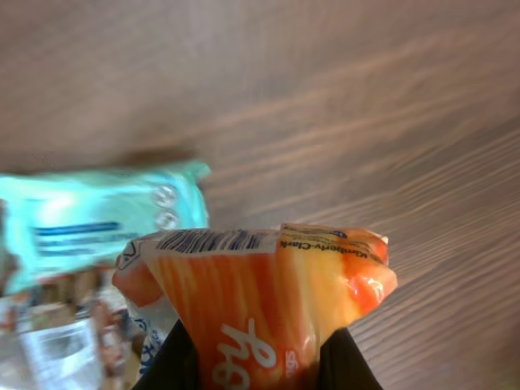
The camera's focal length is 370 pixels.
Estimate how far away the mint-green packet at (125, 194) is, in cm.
21.4
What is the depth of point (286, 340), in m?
0.073
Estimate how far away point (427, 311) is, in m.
0.291
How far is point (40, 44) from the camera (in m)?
0.208
